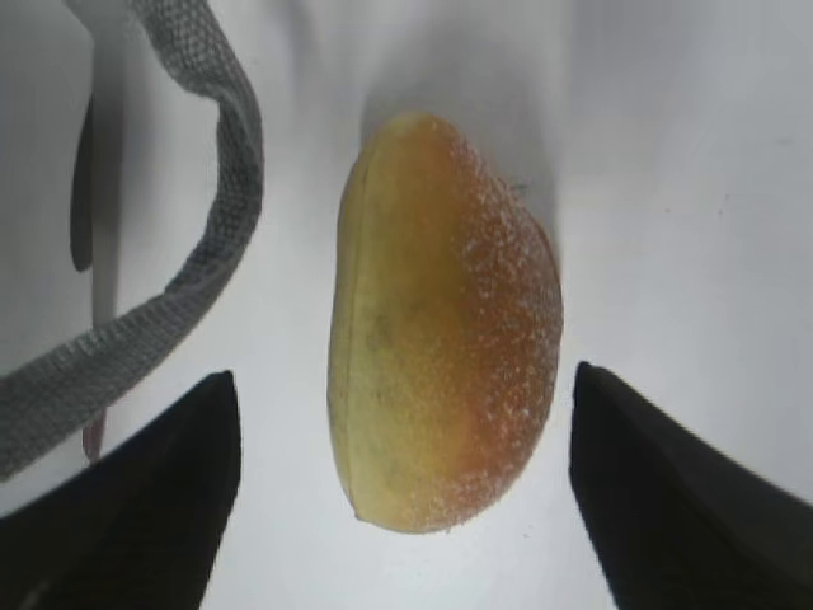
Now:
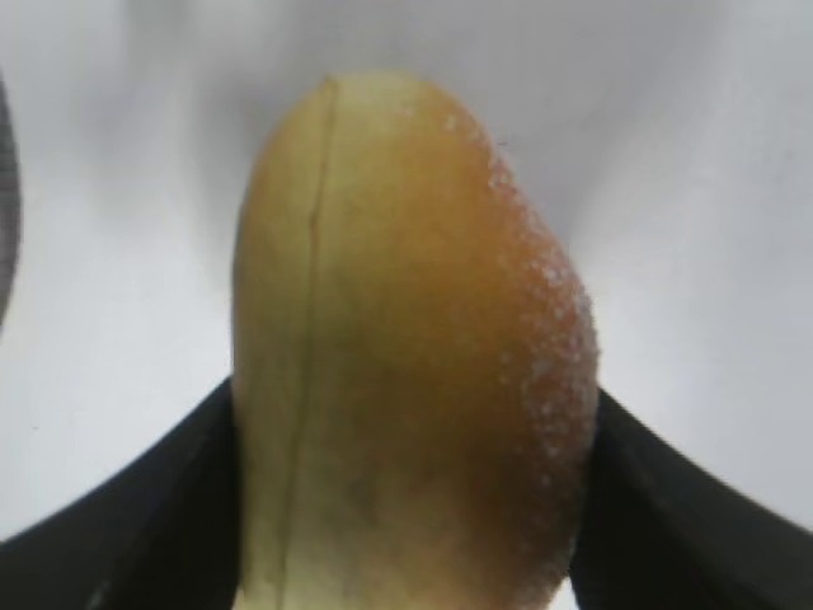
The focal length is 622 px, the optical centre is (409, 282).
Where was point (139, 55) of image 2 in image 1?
[298, 130]
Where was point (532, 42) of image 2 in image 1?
[547, 120]
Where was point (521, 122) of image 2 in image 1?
[541, 171]
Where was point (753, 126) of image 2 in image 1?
[702, 174]
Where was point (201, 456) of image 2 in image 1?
on the gripper
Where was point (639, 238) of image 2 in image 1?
[629, 253]
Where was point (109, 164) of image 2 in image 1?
[270, 199]
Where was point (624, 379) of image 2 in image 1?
[626, 365]
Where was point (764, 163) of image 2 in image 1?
[713, 200]
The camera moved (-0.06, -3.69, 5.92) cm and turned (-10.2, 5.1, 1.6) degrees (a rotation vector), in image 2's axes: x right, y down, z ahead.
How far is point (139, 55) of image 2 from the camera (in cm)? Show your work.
Match in image 1: (298, 130)
Lens distortion: small
Without the rotation = (298, 130) rotated by (10.2, -5.1, -1.6) degrees = (224, 5)
Disparity in x = 224 - 139 = 85 px
Pixels from centre = 224 - 409 = -185 px
Depth = (focal length · move right - pixels from centre · move ahead) / disparity = (622 · (-0.06) - (-185) · 5.92) / 85 = (-37.32 - (-1095.2)) / 85 = 1057.88 / 85 = 12.4 cm
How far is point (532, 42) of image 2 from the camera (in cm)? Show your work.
Match in image 1: (547, 120)
Lens distortion: small
Without the rotation = (547, 120) rotated by (10.2, -5.1, -1.6) degrees = (490, -5)
Disparity in y = -5 - 42 = -47 px
Pixels from centre = -5 - 282 = -287 px
Depth = (focal length · move down - pixels from centre · move ahead) / disparity = (622 · (-3.69) - (-287) · 5.92) / (-47) = (-2295.18 - (-1699.04)) / (-47) = -596.14 / (-47) = 12.7 cm
